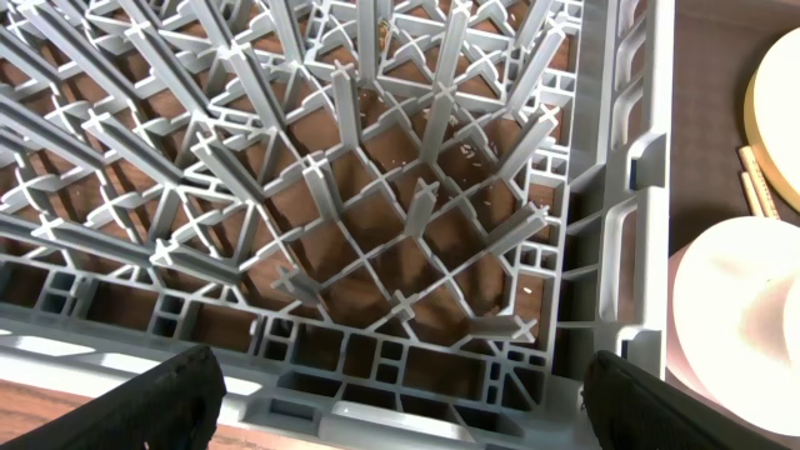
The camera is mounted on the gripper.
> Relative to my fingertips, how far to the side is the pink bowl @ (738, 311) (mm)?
Right by 171 millimetres
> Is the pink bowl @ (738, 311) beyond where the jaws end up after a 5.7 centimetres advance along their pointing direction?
Yes
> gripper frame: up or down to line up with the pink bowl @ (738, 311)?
Down
